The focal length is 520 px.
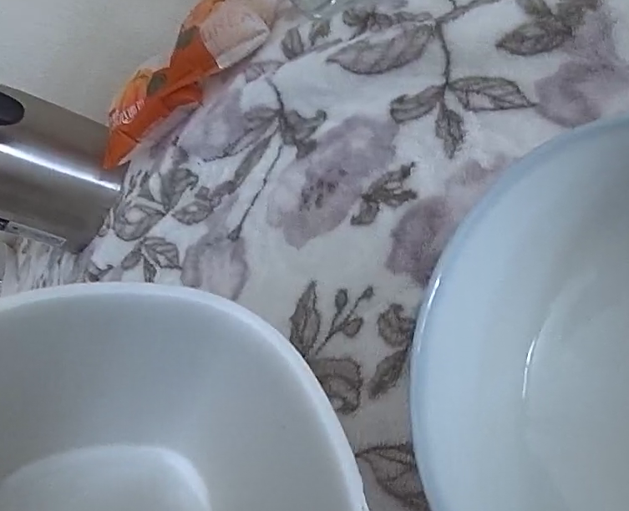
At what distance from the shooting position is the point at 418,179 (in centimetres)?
20.8

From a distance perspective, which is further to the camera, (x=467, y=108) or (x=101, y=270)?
(x=101, y=270)

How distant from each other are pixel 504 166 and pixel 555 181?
0.071 metres

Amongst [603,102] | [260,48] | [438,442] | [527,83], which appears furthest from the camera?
[260,48]

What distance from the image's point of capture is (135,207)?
36.3 cm

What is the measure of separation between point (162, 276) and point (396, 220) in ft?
0.575

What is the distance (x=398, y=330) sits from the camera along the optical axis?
0.186 m

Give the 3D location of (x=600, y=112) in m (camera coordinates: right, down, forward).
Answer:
(0.101, -0.059, 0.162)

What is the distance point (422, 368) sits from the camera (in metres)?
0.114

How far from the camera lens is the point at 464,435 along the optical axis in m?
0.109

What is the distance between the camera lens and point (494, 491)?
0.103 m

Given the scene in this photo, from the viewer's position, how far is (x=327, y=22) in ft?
0.970

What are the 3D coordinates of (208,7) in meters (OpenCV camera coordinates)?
(-0.071, -0.187, 0.340)

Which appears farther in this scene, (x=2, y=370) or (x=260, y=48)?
(x=260, y=48)

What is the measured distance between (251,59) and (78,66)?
0.286 meters

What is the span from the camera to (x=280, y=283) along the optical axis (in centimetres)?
24.1

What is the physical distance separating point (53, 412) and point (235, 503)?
61 millimetres

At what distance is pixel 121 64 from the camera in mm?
521

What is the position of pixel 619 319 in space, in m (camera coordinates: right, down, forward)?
(0.077, 0.011, 0.114)

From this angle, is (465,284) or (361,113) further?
(361,113)

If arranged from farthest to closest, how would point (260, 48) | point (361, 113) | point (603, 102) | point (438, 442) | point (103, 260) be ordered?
point (103, 260) → point (260, 48) → point (361, 113) → point (603, 102) → point (438, 442)

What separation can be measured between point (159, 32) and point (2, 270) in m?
0.406

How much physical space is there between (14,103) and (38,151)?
6.5cm
